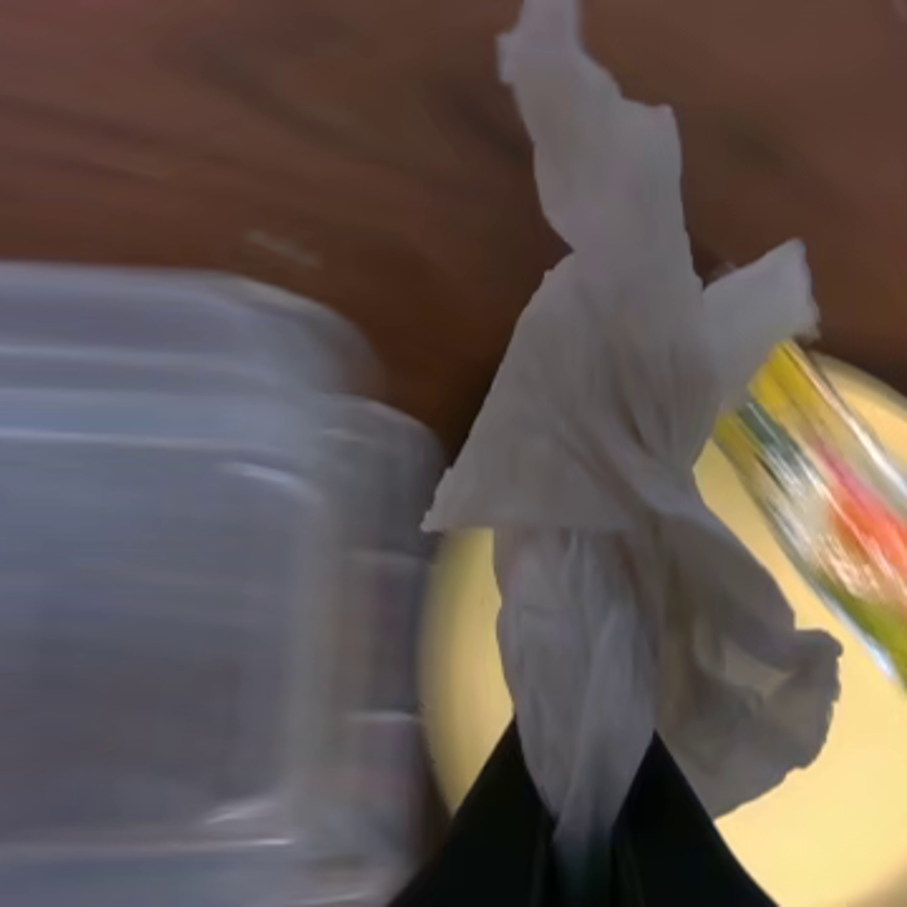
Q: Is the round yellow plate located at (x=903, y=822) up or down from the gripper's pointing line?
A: down
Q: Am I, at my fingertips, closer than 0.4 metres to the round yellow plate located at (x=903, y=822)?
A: yes
